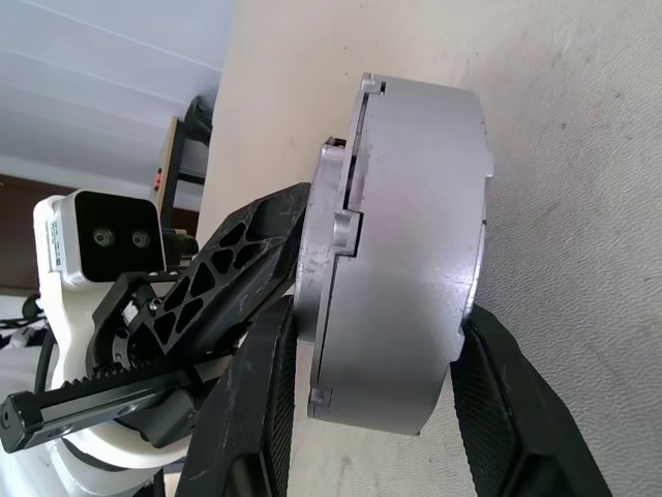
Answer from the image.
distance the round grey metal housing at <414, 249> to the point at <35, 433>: 10.3 cm
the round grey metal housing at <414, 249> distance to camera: 7.4 cm
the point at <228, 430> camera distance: 6.2 cm
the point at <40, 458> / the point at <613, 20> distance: 26.5 cm
